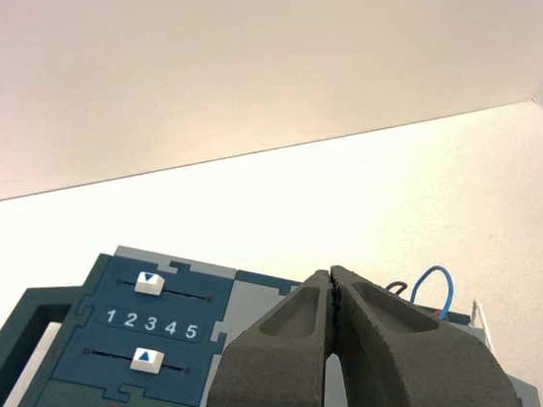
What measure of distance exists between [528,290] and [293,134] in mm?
336

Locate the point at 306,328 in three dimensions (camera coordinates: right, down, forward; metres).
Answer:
(0.008, 0.027, 0.090)

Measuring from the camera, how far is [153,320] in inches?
12.30

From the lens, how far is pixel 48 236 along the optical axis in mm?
445

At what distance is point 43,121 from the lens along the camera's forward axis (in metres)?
0.417

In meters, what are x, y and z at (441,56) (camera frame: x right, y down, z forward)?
(0.223, -0.193, 0.548)

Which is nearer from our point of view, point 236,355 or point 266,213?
point 236,355

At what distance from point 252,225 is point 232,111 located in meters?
0.131

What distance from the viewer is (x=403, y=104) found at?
0.590 metres

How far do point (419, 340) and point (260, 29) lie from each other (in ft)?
1.316

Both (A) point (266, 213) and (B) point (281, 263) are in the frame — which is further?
(A) point (266, 213)

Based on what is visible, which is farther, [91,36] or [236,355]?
[91,36]

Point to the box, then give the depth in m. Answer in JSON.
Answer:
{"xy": [122, 378], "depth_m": 0.285}

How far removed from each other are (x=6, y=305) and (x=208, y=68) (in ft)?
0.954

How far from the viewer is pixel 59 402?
273 mm

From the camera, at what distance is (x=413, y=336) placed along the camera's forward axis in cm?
8.2

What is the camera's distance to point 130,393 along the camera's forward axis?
11.03 inches

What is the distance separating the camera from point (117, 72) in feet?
1.334
